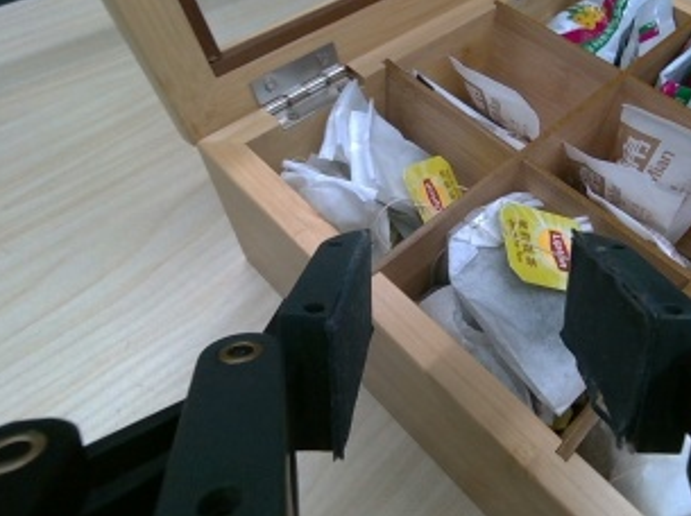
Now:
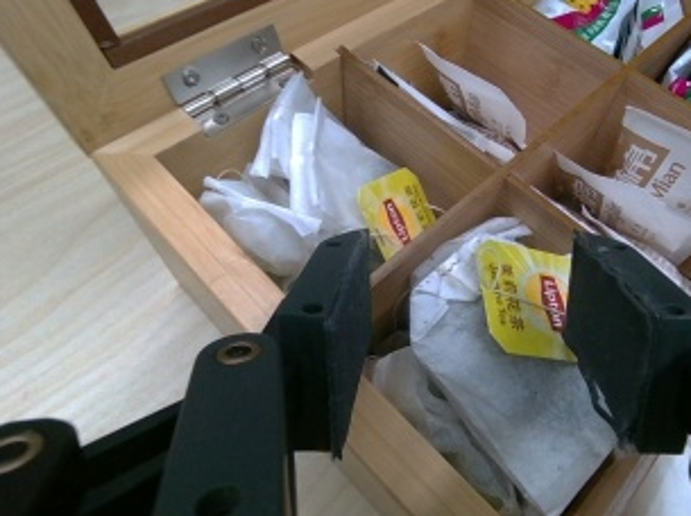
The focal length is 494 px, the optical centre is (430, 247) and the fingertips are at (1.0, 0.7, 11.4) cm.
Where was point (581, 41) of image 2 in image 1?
[586, 53]
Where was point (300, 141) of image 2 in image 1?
[356, 132]
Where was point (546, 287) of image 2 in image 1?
[554, 239]
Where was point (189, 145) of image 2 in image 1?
[270, 136]
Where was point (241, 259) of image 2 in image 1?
[316, 219]
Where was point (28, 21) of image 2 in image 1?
[162, 42]
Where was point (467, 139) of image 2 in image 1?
[490, 130]
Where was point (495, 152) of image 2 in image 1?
[512, 143]
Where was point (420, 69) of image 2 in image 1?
[450, 76]
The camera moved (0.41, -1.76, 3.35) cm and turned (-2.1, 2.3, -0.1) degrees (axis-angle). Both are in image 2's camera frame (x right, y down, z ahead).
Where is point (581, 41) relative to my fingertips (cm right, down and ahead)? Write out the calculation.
Match in image 1: (586, 53)
Lens distortion: small
Corrected for the turn = (586, 53) rotated by (2.1, -2.3, 0.1) degrees = (567, 35)
Parallax in x = 567 - 581 = -14 px
Pixels from centre = 567 - 430 = 137 px
Depth = (focal length * move right - pixels from centre * move ahead) / parallax = (494 * 0.41 - 137 * 3.35) / (-14) = (202.54 - 458.95) / (-14) = -256.41 / (-14) = 18.3 cm
Right of the camera = (x - centre x) * depth / focal length = (581 - 430) * 18.3 / 494 = 5.6 cm
Down from the camera = (y - centre y) * depth / focal length = (41 - 247) * 18.3 / 494 = -7.6 cm
From the fingertips = (right, down, depth) - fingertips = (5.6, -7.6, 18.3) - (1.0, 0.7, 11.4) = (4.6, -8.3, 6.9) cm
Between the fingers? no
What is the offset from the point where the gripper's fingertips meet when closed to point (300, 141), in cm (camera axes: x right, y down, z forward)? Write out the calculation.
Match in image 1: (356, 132)
Lens distortion: small
Corrected for the turn = (356, 132) rotated by (2.1, -2.3, 0.1) degrees = (335, 112)
Parallax in x = 335 - 300 = 35 px
Pixels from centre = 335 - 430 = -95 px
Depth = (focal length * move right - pixels from centre * move ahead) / parallax = (494 * 0.41 - (-95) * 3.35) / 35 = (202.54 - (-318.25)) / 35 = 520.79 / 35 = 14.9 cm
Right of the camera = (x - centre x) * depth / focal length = (300 - 430) * 14.9 / 494 = -3.9 cm
Down from the camera = (y - centre y) * depth / focal length = (141 - 247) * 14.9 / 494 = -3.2 cm
From the fingertips = (right, down, depth) - fingertips = (-3.9, -3.2, 14.9) - (1.0, 0.7, 11.4) = (-4.9, -3.9, 3.5) cm
Between the fingers? no
